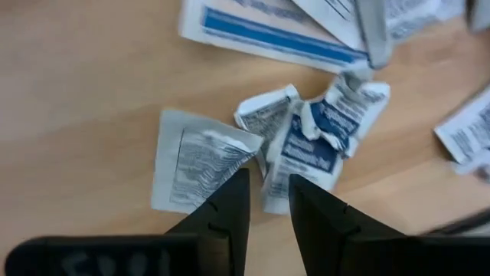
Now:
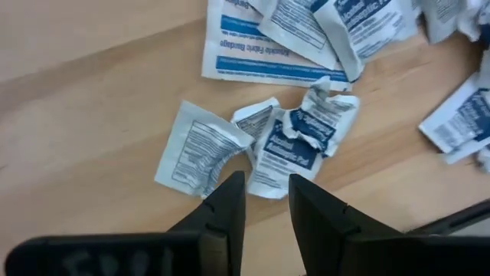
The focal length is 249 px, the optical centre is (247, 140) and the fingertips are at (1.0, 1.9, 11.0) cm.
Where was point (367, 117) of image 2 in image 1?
[388, 113]
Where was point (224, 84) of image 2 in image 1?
[213, 52]
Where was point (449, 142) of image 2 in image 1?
[463, 149]
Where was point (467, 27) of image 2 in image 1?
out of view
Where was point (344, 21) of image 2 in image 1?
out of view
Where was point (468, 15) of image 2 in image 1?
out of view
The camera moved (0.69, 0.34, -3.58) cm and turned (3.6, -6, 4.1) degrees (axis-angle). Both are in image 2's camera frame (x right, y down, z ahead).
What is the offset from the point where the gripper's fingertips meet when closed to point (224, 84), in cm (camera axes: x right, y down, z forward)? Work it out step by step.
In image 1: (213, 52)
Lens distortion: small
With the camera's turn undone = (213, 52) rotated by (-3.6, 6, -4.1) degrees = (234, 72)
Disparity in y = 72 - 84 = -12 px
Pixels from centre = 72 - 140 = -68 px
Depth = (focal length * move down - pixels from centre * move ahead) / disparity = (249 * 0.34 - (-68) * (-3.58)) / (-12) = (84.66 - 243.44) / (-12) = -158.78 / (-12) = 13.2 cm
Right of the camera = (x - centre x) * depth / focal length = (224 - 247) * 13.2 / 249 = -1.2 cm
Down from the camera = (y - centre y) * depth / focal length = (84 - 140) * 13.2 / 249 = -3.0 cm
Offset = (right, down, depth) - fingertips = (-1.2, -3.0, 13.2) - (1.0, 1.9, 11.0) = (-2.2, -4.9, 2.2) cm
Between the fingers? no
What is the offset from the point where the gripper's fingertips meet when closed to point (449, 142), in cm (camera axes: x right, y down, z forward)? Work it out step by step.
In image 1: (463, 149)
Lens distortion: small
With the camera's turn undone = (463, 149) rotated by (-3.6, 6, -4.1) degrees = (515, 148)
Disparity in x = 515 - 449 = 66 px
Pixels from centre = 515 - 247 = 268 px
Depth = (focal length * move right - pixels from centre * move ahead) / disparity = (249 * 0.69 - 268 * (-3.58)) / 66 = (171.81 - (-959.44)) / 66 = 1131.25 / 66 = 17.1 cm
Right of the camera ~ 14.1 cm
Down from the camera ~ 0.1 cm
Offset = (right, down, depth) - fingertips = (14.1, 0.1, 17.1) - (1.0, 1.9, 11.0) = (13.1, -1.8, 6.1) cm
Between the fingers? no
